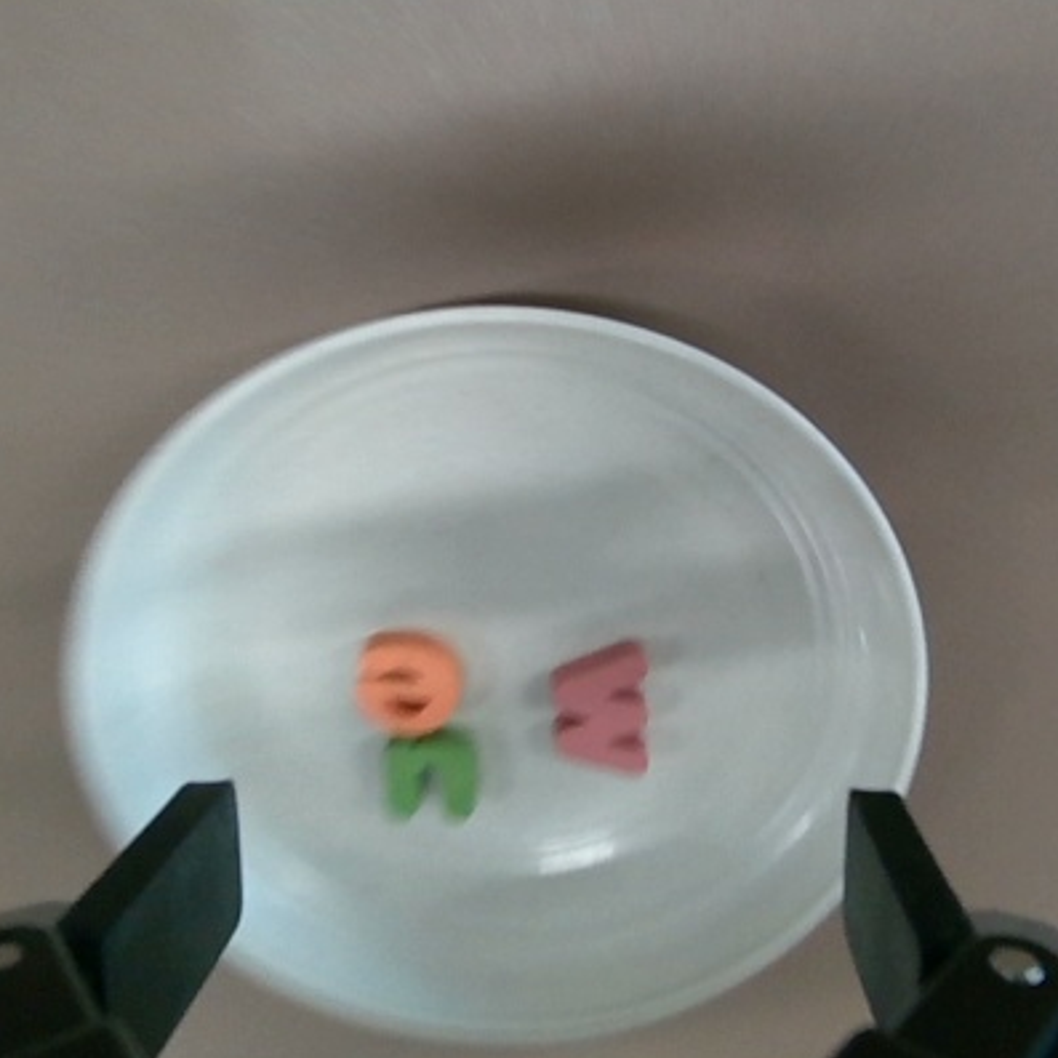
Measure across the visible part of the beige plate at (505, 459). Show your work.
Actual size ≈ 19.8 cm
Edge pixels: (65, 675), (926, 675)
Apparent size = 926 − 65 = 861 px
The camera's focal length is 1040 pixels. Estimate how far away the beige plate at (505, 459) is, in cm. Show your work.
Depth = focal length × actual size ÷ apparent size = 1040 × 19.8 ÷ 861 = 23.9 cm
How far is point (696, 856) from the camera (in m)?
0.276
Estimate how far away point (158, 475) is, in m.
0.220
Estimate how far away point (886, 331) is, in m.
0.240
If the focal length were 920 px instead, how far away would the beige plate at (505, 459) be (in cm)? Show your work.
Depth = focal length × actual size ÷ apparent size = 920 × 19.8 ÷ 861 = 21.2 cm
